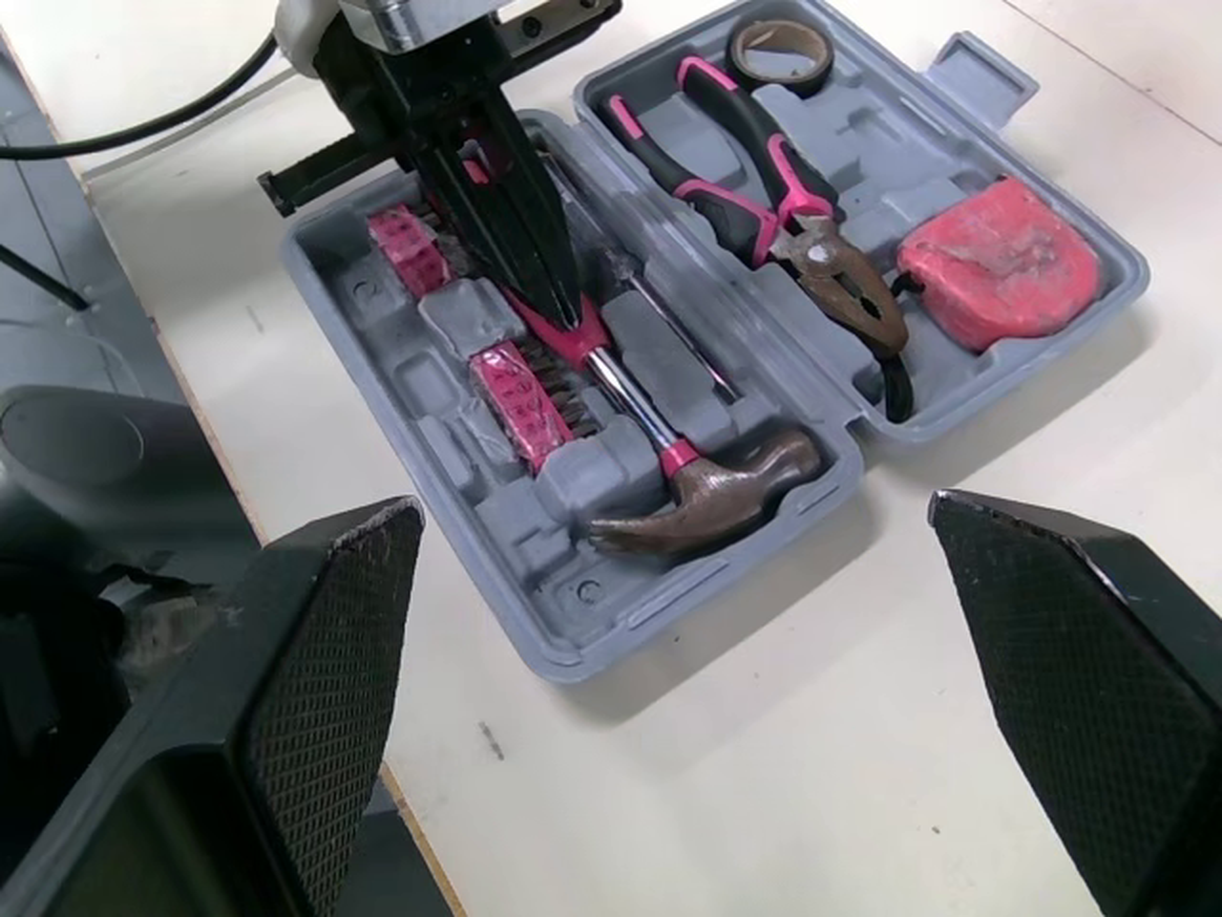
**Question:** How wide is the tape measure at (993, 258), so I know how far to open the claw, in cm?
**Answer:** 5.7 centimetres

